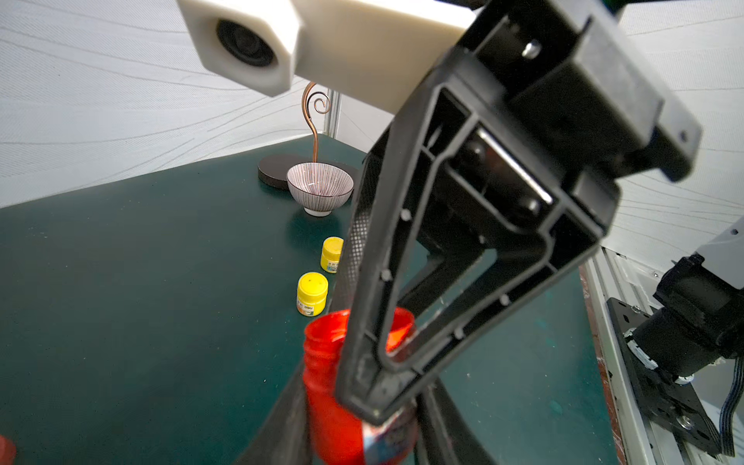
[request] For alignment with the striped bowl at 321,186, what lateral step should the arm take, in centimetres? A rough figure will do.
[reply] Left 9 centimetres
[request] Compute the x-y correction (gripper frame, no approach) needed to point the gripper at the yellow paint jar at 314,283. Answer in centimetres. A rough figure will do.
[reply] Left 6 centimetres and down 9 centimetres
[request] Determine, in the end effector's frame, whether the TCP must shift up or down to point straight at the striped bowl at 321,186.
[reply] Down
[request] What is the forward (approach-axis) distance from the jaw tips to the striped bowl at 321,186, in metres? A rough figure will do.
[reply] 0.39 metres
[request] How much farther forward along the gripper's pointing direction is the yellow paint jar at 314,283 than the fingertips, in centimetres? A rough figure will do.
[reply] 17 centimetres
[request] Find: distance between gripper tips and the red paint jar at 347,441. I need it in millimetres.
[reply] 27 millimetres
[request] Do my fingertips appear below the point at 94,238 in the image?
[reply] Yes
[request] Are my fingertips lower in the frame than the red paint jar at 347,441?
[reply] No
